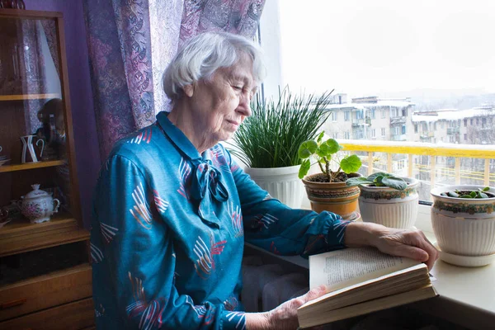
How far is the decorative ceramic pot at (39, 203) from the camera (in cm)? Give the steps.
Endpoints: (22, 196), (49, 220)
Actual span: about 16.9 cm
Span in the image = sqrt((49 - 22)^2 + (220 - 196)^2) = 36 px
Focal length: about 420 px
Depth = focal length * actual span / span in the image = 420 * 16.9 / 36 = 197.2 cm
